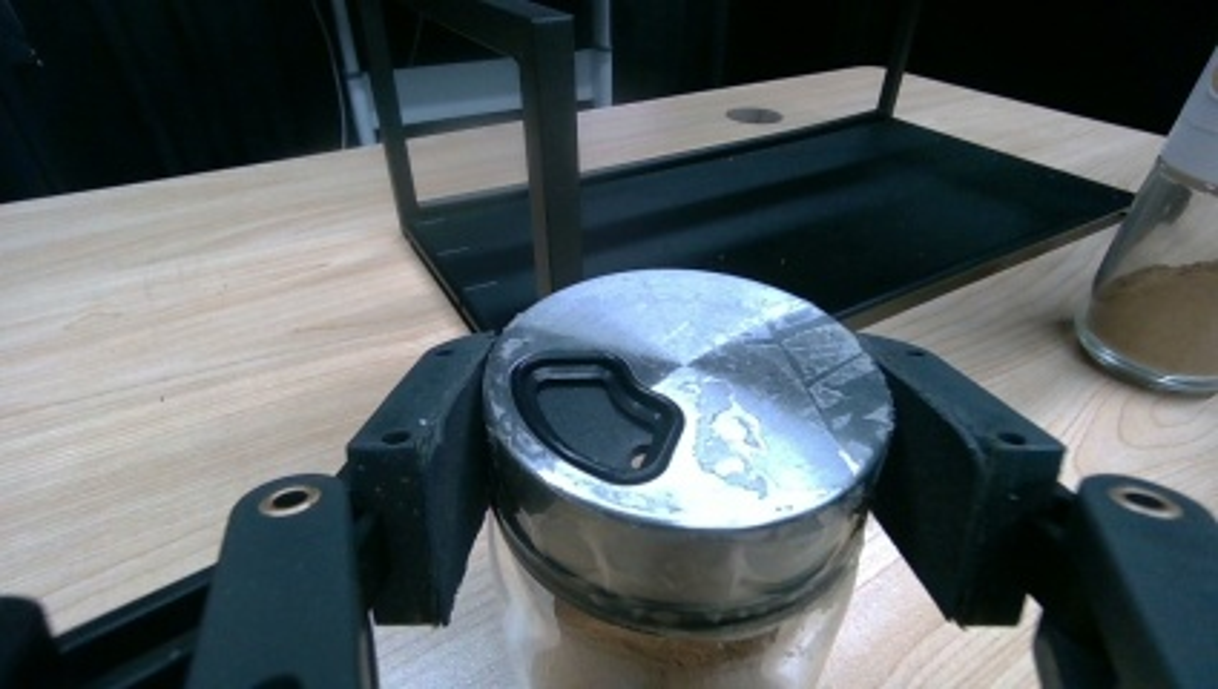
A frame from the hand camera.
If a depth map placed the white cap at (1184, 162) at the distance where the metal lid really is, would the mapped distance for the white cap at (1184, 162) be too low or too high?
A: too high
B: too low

B

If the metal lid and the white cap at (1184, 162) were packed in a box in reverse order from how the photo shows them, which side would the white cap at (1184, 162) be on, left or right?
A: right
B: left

B

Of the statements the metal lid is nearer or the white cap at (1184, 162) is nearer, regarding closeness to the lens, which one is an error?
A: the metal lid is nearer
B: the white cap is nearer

B

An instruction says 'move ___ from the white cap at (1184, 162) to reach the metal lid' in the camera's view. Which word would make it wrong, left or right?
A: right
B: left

A

